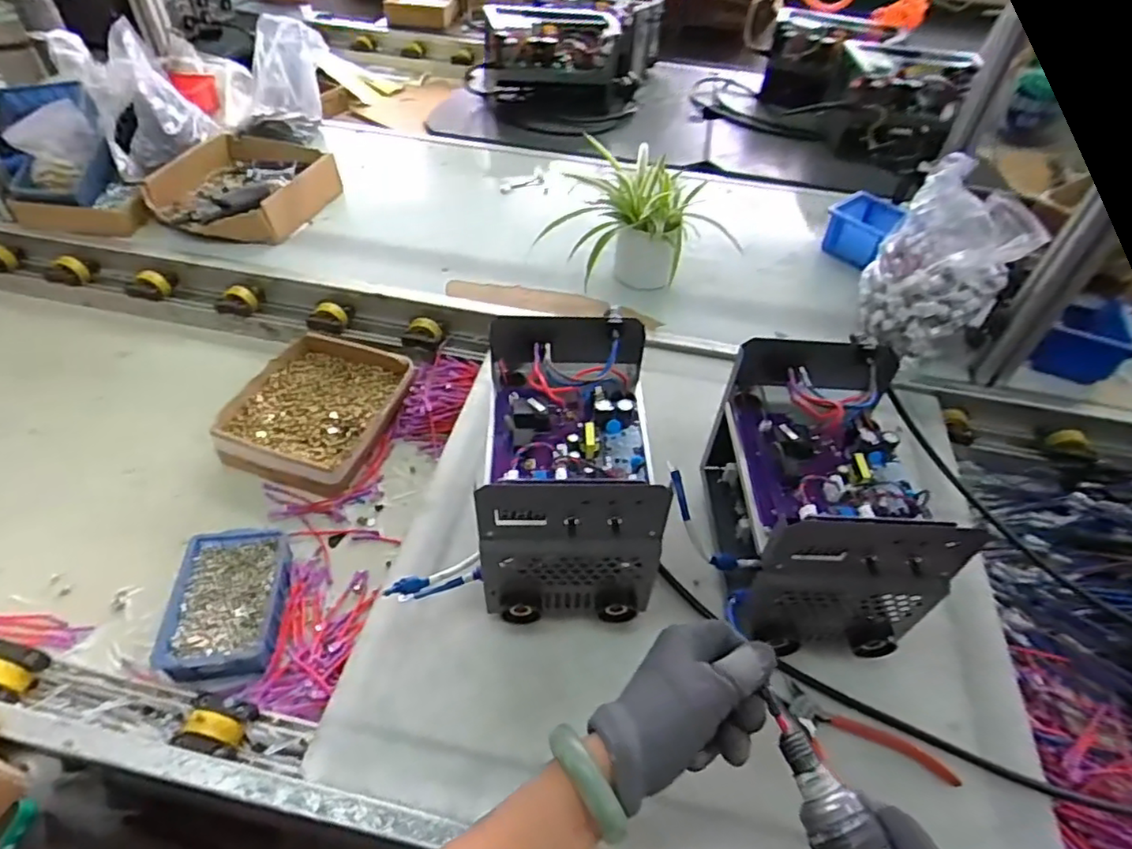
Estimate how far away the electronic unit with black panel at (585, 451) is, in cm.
59.2
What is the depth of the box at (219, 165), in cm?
106.3
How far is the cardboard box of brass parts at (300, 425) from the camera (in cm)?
83.6
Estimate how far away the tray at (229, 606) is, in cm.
64.3
